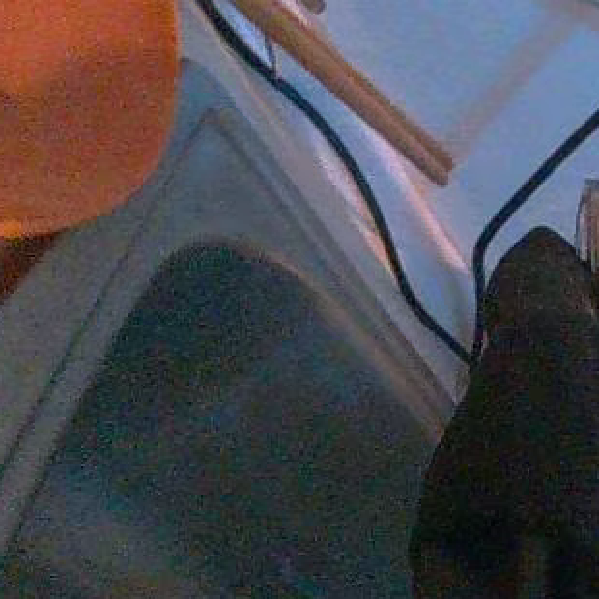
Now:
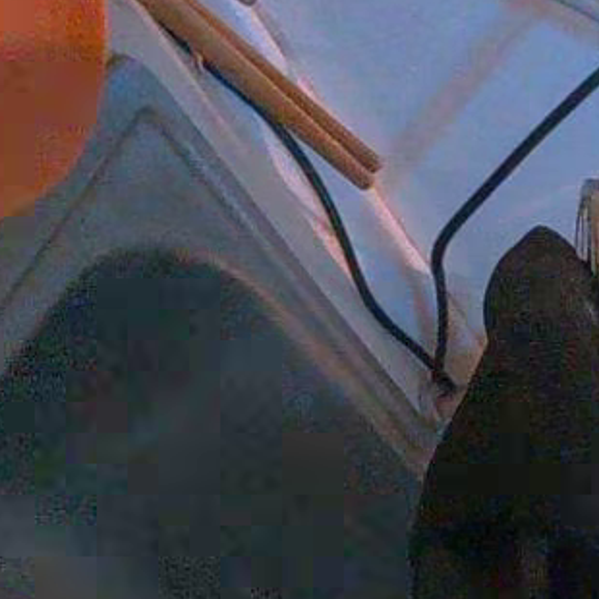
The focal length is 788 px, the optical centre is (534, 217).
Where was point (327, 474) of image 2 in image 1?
[371, 462]
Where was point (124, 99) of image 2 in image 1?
[192, 100]
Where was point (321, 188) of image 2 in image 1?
[367, 189]
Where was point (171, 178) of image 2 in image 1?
[235, 176]
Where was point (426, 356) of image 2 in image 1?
[462, 351]
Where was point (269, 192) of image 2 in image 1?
[320, 190]
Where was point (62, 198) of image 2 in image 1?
[146, 193]
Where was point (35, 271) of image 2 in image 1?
[127, 261]
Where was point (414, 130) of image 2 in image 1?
[456, 131]
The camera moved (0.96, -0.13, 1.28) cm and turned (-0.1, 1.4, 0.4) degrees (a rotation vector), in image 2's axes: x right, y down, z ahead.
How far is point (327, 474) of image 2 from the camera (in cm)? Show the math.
Same point in image 1: (371, 462)
Lens distortion: small
With the camera's turn undone = (371, 462) rotated by (0.1, -1.4, -0.4) degrees = (353, 463)
Parallax in x = 353 - 327 = 26 px
Pixels from centre = 353 - 534 = -181 px
Depth = (focal length * move right - pixels from centre * move ahead) / parallax = (788 * 0.96 - (-181) * 1.28) / 26 = (756.48 - (-231.68)) / 26 = 988.16 / 26 = 38.0 cm
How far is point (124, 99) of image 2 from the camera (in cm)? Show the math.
Same point in image 1: (192, 100)
Lens distortion: small
With the camera's turn undone = (192, 100) rotated by (0.1, -1.4, -0.4) degrees = (168, 100)
Parallax in x = 168 - 124 = 44 px
Pixels from centre = 168 - 534 = -366 px
Depth = (focal length * move right - pixels from centre * move ahead) / parallax = (788 * 0.96 - (-366) * 1.28) / 44 = (756.48 - (-468.48)) / 44 = 1224.96 / 44 = 27.8 cm
